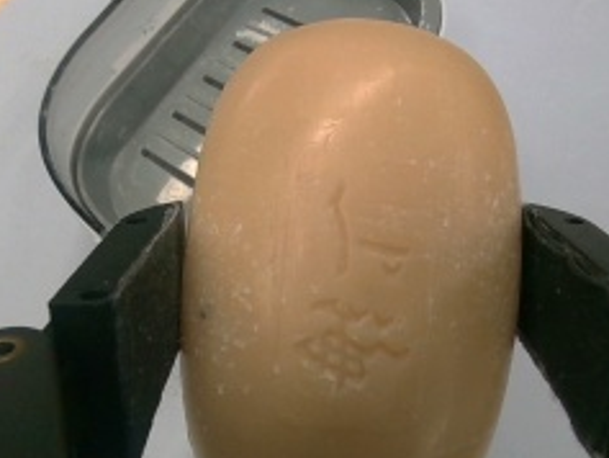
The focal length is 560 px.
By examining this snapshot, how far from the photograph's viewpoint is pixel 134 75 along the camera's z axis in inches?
7.13

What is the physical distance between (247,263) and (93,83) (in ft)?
0.353

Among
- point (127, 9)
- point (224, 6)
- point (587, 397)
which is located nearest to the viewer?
point (587, 397)

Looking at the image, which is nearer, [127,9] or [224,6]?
[127,9]

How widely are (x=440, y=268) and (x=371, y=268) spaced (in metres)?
0.011

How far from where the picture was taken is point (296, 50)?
0.324 feet

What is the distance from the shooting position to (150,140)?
0.182 metres

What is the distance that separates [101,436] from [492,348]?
0.062 m

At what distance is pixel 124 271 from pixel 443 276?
48mm

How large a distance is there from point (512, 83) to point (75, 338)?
20.0 cm

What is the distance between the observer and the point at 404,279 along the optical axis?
0.279 feet

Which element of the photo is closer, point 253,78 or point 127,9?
point 253,78

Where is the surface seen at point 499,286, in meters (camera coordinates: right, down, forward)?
(0.033, 0.010, 0.093)

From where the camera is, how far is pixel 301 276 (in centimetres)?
8.5

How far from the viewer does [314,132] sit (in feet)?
0.292

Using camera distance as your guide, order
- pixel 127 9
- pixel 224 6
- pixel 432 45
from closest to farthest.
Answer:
1. pixel 432 45
2. pixel 127 9
3. pixel 224 6

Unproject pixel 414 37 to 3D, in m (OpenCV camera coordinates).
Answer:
(0.020, -0.034, 0.100)

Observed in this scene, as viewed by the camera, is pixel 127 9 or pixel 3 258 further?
pixel 3 258

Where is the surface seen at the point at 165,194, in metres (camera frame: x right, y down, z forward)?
(-0.042, -0.010, 0.172)

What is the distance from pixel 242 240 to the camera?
8.9 centimetres

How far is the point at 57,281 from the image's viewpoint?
204 mm

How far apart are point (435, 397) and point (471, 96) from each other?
0.167 feet

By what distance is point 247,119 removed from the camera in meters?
0.095
